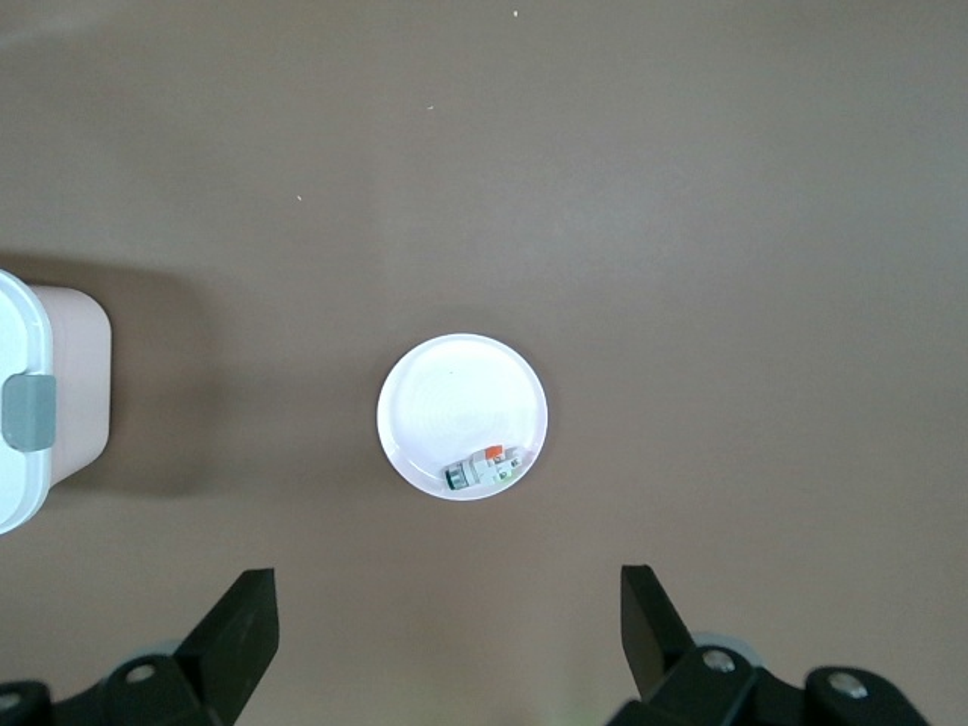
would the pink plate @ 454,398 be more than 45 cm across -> no
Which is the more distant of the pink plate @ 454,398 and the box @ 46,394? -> The pink plate, I'd say.
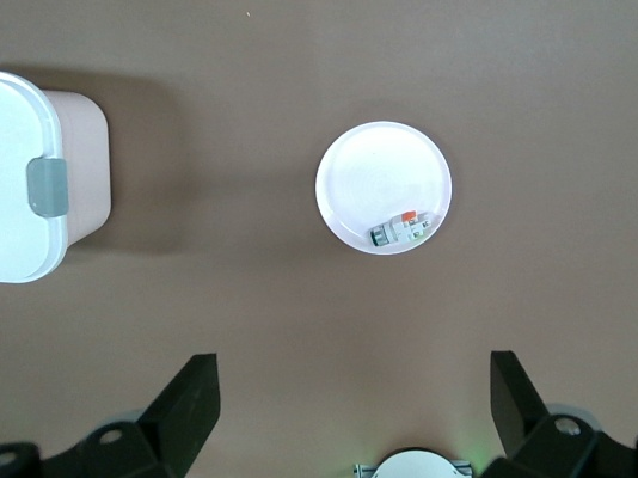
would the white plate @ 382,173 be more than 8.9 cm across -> yes
